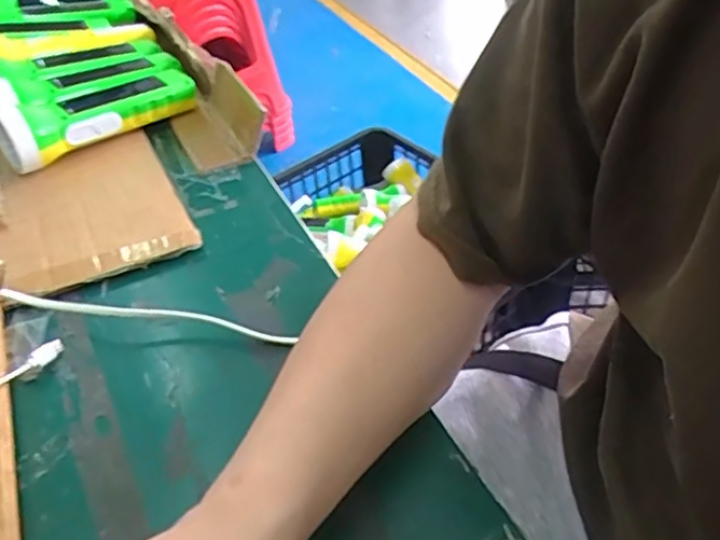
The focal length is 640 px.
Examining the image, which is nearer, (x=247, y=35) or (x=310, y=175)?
(x=310, y=175)

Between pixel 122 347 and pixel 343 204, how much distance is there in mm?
710

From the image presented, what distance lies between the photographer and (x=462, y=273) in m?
0.360

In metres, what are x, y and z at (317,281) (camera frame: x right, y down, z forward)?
(-0.029, 0.008, 0.440)

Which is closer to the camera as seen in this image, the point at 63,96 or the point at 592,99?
the point at 592,99

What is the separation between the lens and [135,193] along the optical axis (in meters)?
0.502

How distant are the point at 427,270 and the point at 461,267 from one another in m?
0.024

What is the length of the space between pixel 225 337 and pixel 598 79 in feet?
0.880

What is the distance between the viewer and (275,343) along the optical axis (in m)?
0.402

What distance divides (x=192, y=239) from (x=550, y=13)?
29.3 centimetres

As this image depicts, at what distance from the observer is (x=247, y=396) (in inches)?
14.93

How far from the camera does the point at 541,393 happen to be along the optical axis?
1.477ft

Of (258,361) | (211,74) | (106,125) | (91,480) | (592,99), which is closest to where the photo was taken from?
(592,99)

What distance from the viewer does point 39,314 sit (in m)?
0.422

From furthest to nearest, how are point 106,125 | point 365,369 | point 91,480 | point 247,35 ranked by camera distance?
point 247,35
point 106,125
point 91,480
point 365,369

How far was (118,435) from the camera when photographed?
1.178 feet

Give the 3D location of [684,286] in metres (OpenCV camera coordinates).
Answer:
(0.127, 0.006, 0.249)

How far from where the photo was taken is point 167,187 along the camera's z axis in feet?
1.691

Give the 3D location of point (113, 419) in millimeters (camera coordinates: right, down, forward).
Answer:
(-138, 84, 367)

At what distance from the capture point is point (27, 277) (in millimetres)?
442

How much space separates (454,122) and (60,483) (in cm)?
27.6

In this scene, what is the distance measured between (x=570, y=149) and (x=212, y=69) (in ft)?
1.383

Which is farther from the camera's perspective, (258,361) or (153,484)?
(258,361)
